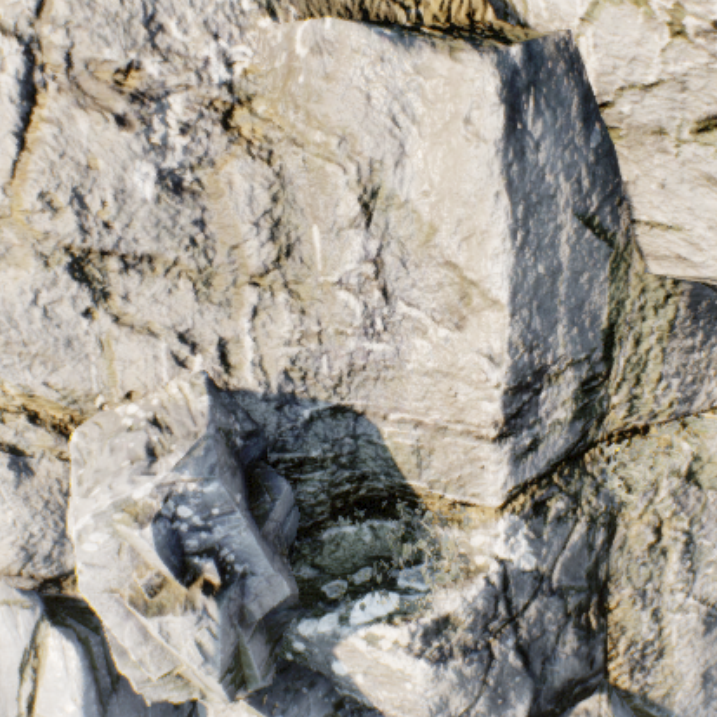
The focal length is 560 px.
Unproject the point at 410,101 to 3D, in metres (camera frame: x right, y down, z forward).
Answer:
(0.52, -2.54, 5.18)

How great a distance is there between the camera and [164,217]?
6.13 meters

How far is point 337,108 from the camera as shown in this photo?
5.41m

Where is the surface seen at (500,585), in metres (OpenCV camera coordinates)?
(1.90, 2.95, 7.75)

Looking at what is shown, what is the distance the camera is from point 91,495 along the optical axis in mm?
6150

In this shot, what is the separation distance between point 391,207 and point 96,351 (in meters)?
3.92

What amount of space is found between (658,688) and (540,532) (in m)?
4.68

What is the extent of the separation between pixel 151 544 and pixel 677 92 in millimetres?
6740

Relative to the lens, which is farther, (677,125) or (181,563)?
(181,563)

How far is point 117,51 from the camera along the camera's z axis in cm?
545

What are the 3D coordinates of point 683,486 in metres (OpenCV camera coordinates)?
(4.67, 1.79, 8.13)

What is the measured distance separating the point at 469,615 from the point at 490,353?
376 cm

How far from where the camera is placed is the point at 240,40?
5443 mm

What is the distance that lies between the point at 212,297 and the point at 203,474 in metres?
1.96

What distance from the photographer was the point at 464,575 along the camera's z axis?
7669 mm

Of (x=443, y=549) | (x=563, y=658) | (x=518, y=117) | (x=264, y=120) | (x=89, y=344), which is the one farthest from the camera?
(x=563, y=658)

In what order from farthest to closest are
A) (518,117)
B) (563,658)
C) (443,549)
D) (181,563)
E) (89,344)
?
1. (563,658)
2. (443,549)
3. (89,344)
4. (181,563)
5. (518,117)

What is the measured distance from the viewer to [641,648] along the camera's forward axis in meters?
9.55

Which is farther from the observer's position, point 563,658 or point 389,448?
point 563,658

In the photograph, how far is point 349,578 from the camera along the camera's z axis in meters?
8.00

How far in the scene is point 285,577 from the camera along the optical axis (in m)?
7.17

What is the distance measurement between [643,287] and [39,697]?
9578 mm

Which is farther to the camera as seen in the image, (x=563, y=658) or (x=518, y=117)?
(x=563, y=658)
